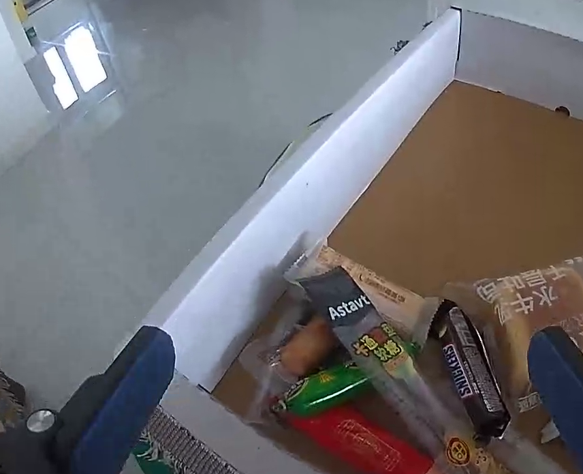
estimated 3D distance, the spot at (88, 67) to the spot at (558, 462): 254.3 cm
the spot at (466, 196) depth: 34.9 cm
range to the spot at (18, 65): 132.1 cm
range to the spot at (558, 462): 19.8 cm
the spot at (385, 78) range from camera: 32.5 cm
the spot at (88, 67) depth (from camera): 206.3 cm
